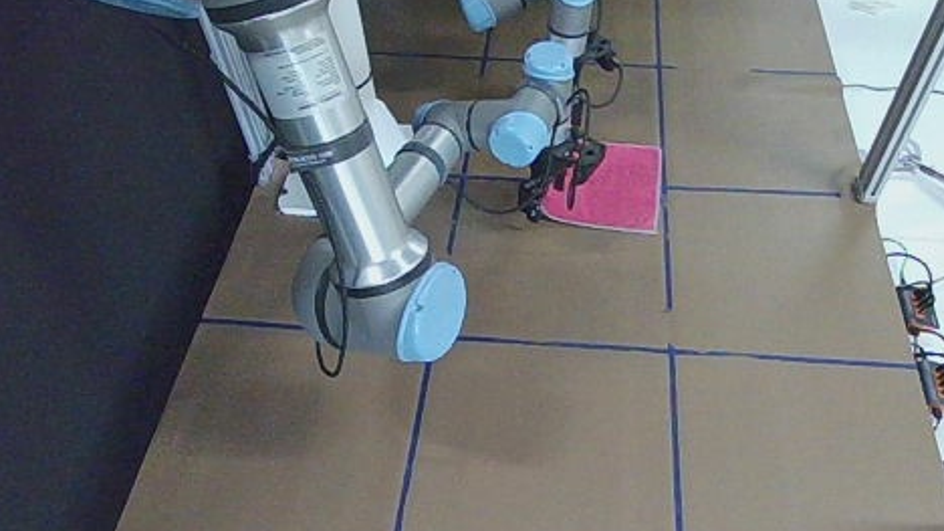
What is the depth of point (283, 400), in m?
1.179
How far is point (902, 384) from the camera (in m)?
1.194
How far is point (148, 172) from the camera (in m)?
1.226
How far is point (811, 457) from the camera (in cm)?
112.1
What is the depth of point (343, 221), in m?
0.765
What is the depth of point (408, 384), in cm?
119.6
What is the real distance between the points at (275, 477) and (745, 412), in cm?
72.7
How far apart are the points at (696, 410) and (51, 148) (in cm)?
97.7
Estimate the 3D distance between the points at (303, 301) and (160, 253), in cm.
58.1
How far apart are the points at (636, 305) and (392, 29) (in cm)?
99.6
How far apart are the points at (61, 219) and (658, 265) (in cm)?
93.5
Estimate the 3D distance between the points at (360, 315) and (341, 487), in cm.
35.6
